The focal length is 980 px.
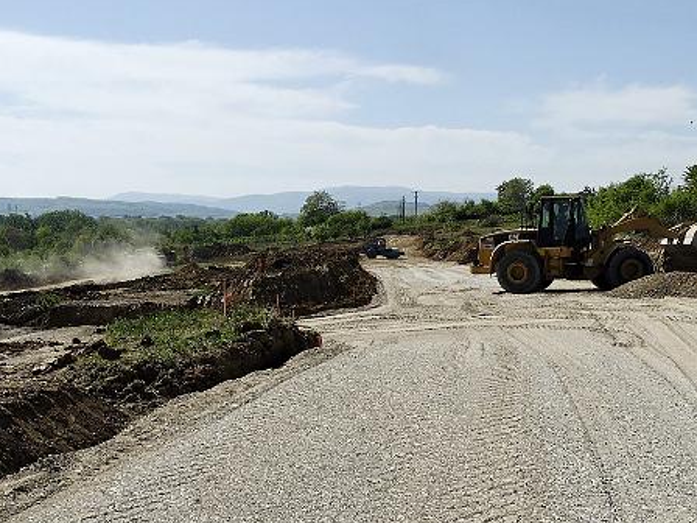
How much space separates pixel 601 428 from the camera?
35.2ft

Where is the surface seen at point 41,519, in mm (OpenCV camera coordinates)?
(-2449, 2052, 7723)

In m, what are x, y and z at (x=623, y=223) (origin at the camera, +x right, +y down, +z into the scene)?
(8.21, -1.13, 29.41)

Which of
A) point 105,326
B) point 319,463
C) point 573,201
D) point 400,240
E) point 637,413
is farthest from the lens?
point 400,240

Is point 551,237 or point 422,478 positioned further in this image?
point 551,237

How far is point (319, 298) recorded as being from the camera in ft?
94.2

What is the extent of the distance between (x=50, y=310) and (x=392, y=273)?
1866 cm

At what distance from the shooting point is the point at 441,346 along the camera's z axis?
17711 millimetres

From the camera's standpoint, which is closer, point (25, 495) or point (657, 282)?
point (25, 495)

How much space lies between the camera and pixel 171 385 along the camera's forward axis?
43.5 feet

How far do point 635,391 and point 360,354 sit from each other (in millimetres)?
5429

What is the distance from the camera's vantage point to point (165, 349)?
594 inches

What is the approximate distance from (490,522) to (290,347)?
10456mm

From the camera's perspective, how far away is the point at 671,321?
21.1 m

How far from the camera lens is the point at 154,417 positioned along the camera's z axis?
11.7 metres

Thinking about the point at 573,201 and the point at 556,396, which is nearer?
the point at 556,396

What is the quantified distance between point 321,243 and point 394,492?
190 ft

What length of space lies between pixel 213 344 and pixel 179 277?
2197 cm

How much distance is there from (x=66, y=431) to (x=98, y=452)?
0.77m

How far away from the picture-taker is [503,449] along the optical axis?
9.79m

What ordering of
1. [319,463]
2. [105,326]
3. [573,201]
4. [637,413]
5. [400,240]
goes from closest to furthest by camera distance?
1. [319,463]
2. [637,413]
3. [105,326]
4. [573,201]
5. [400,240]

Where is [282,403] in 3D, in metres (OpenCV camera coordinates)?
(-0.83, 1.78, 12.19)

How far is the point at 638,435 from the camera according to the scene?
10451 mm
